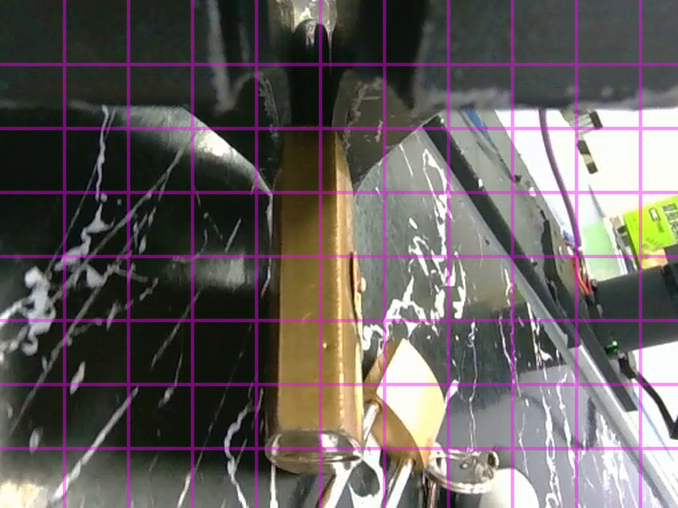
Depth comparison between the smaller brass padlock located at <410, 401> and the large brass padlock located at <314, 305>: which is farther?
smaller brass padlock
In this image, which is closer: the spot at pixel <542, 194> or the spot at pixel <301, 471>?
spot at pixel <301, 471>
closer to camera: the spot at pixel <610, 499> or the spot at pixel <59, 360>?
spot at pixel <59, 360>
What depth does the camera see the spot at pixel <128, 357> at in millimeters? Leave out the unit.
97
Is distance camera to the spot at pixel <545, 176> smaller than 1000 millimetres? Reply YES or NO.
YES
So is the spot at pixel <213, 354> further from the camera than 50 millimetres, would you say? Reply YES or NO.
YES
